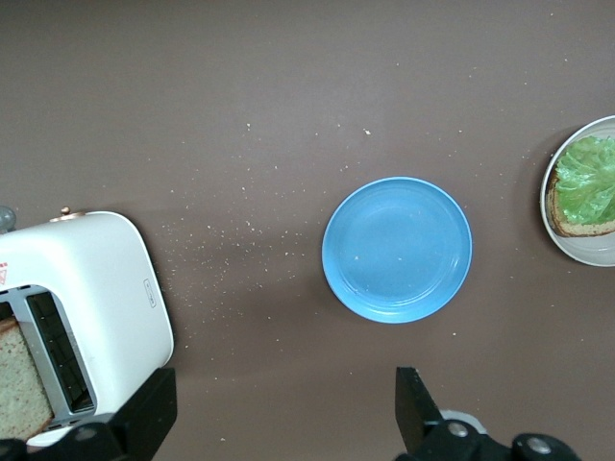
Is the bread slice @ column 19, row 379 leftward or rightward of the gripper? Reply in plain English.
Answer: Going by the photo, left.
What forward advance puts the fingertips level with the bread slice @ column 19, row 379? Reply in plain English.
Answer: 18cm from the fingertips.
Looking through the gripper camera, what's the vertical distance between the gripper's aim line and the bread slice @ column 19, row 379? Reply in plain English.
Answer: Go 9cm down.
